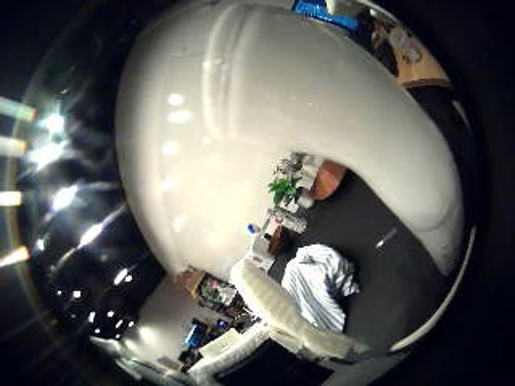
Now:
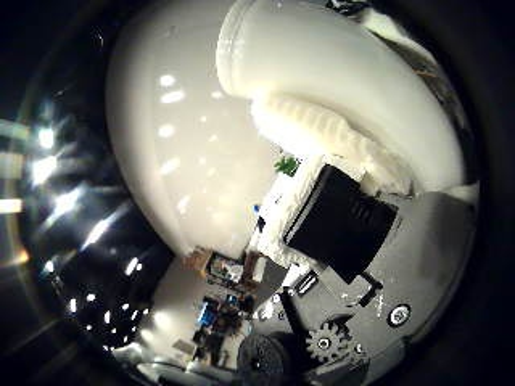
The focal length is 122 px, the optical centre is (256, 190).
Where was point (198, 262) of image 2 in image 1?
[189, 282]
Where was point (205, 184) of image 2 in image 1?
[202, 203]
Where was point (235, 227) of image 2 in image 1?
[229, 250]
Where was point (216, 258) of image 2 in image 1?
[208, 279]
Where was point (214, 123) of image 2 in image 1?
[216, 146]
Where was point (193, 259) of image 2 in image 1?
[185, 278]
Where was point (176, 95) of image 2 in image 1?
[183, 115]
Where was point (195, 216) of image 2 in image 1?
[190, 235]
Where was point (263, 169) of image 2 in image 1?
[259, 192]
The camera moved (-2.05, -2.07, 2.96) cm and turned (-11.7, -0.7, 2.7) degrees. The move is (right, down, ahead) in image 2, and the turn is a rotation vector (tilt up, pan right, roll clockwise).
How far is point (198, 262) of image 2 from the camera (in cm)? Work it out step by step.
In image 1: (189, 282)
Lens distortion: too large to triangulate
Depth by eye ≈ 207.8 cm
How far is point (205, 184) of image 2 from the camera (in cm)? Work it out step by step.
In image 1: (202, 203)
Lens distortion: small
Corrected for the turn = (202, 203) rotated by (11.7, 0.7, -2.7) degrees = (204, 180)
Disparity in y = 180 - 184 = -4 px, too small to triangulate
Depth by eye ≈ 113.4 cm
